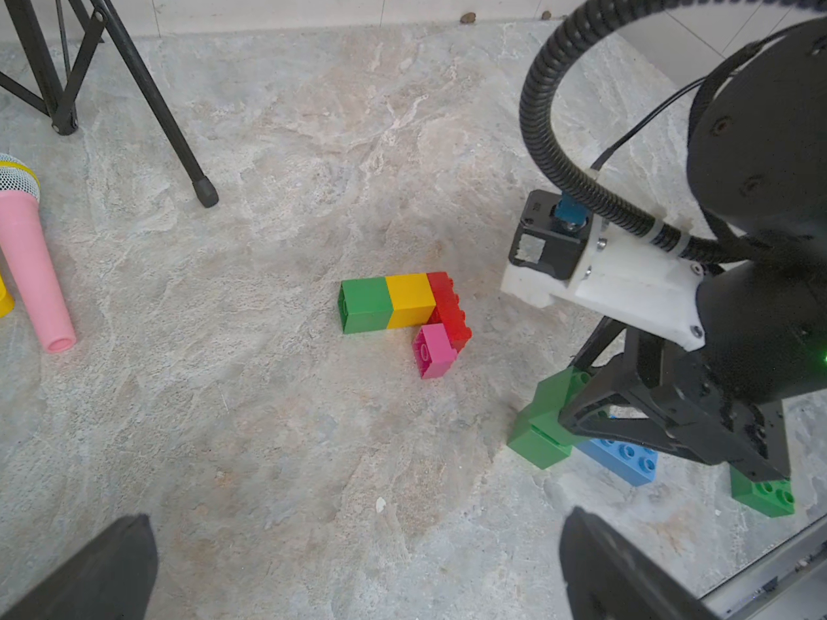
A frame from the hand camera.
if the hand moves 20 in straight ahead, does it still fall short of the red brick at (451, 305)
No

sideways offset the red brick at (451, 305) vs gripper
In inches, please.
right 3.0

how far is the microphone away from the gripper tips
In inches, please.
13.8

20 in forward along the gripper axis — would that still leave it short of the pink brick at (434, 350)?
No

Looking down the gripper's axis, how far ahead of the tips is the green-yellow-red-pink assembly? In inches, please.
9.6

Does the green-yellow-red-pink assembly lie on the left-hand or right-hand side of the gripper?
right

does the gripper need to shift right to line up with the pink brick at (434, 350)
Yes

